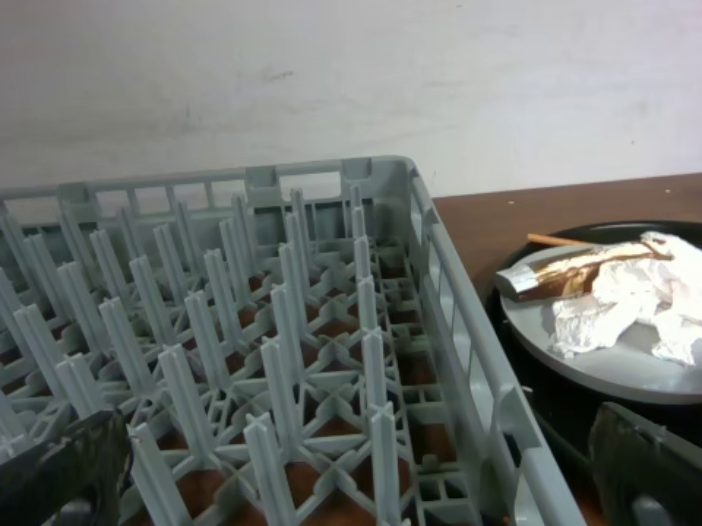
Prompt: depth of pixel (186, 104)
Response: 0.554 m.

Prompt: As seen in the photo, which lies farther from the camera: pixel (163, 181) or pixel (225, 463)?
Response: Pixel (163, 181), by depth.

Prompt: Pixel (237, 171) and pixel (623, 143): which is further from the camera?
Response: The more distant is pixel (623, 143).

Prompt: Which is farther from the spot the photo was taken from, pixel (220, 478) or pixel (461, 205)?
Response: The more distant is pixel (461, 205).

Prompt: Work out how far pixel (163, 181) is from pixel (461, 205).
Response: Best guess: 0.345 m.

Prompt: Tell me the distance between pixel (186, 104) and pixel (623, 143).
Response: That's roughly 0.550 m.

